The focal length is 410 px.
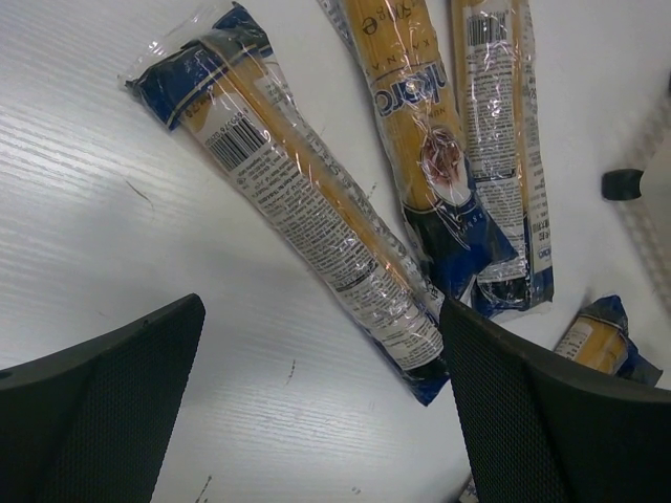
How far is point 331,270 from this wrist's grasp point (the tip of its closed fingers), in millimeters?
98

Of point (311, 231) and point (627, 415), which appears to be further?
point (311, 231)

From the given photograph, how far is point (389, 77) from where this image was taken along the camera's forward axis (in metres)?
0.251

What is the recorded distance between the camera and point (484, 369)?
0.100m

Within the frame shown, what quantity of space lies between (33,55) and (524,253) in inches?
13.24

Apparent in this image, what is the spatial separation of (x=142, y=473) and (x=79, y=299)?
14.1 centimetres

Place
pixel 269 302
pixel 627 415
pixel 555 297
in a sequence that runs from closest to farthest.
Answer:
pixel 627 415 < pixel 269 302 < pixel 555 297

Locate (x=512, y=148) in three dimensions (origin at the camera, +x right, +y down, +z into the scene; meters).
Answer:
(0.132, -0.080, 0.306)

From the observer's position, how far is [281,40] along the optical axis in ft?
0.810

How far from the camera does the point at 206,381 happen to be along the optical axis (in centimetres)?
24.8

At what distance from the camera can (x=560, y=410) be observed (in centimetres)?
6.6

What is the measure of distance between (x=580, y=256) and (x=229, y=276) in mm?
356

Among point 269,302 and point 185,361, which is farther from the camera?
point 269,302

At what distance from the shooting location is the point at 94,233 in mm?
212

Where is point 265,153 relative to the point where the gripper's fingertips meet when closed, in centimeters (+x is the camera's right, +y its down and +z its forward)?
(-3.0, -6.9, 6.3)

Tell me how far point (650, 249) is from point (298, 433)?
0.463 meters

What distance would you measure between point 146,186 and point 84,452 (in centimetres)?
16.8

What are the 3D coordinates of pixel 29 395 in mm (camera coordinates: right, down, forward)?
(-50, 23, 66)

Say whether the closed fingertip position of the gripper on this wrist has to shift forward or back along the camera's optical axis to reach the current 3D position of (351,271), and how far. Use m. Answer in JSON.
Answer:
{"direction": "forward", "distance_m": 0.096}

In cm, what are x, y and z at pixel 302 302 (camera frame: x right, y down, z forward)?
(-2.2, 3.1, 27.3)

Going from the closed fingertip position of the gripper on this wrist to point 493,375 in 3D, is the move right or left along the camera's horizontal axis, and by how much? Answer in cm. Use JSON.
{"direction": "right", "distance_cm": 4.2}

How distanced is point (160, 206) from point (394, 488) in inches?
11.02

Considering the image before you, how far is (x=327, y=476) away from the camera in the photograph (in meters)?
0.298

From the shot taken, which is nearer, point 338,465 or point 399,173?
point 399,173

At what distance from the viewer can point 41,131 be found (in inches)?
7.73

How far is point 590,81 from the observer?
0.395m

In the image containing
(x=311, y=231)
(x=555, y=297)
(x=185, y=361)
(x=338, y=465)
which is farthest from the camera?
(x=555, y=297)
